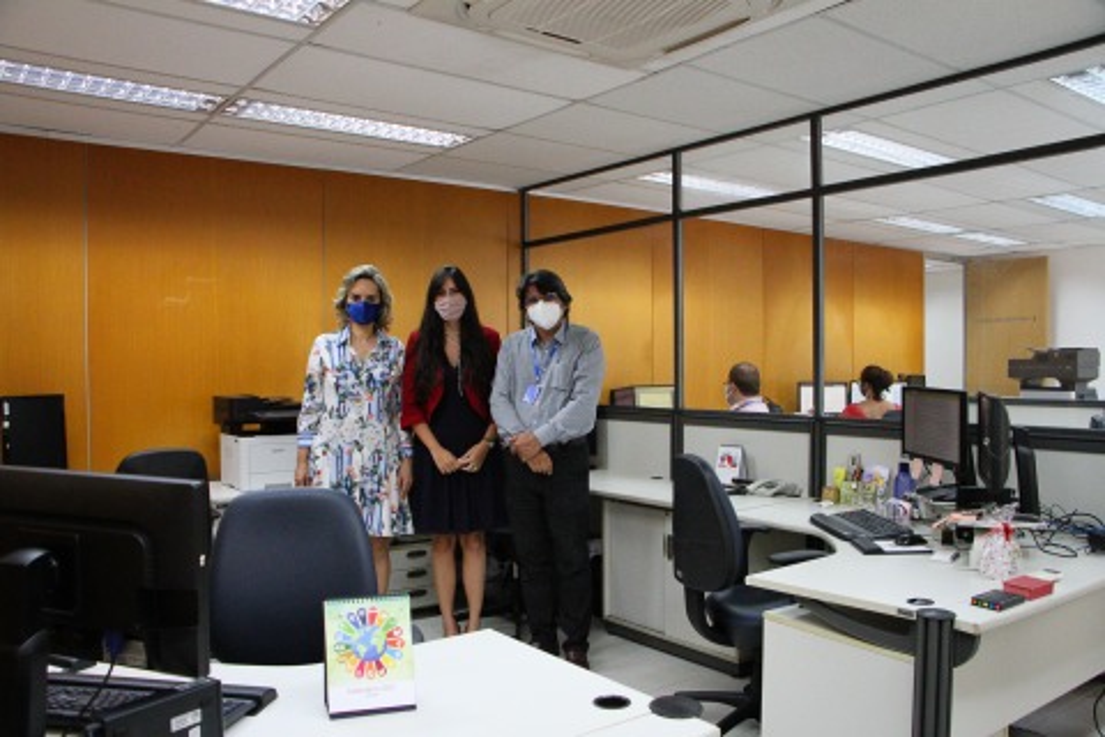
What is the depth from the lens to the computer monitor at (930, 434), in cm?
313.7
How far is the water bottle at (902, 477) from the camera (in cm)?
334.9
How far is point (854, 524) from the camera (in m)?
2.946
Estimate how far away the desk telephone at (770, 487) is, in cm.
377.1
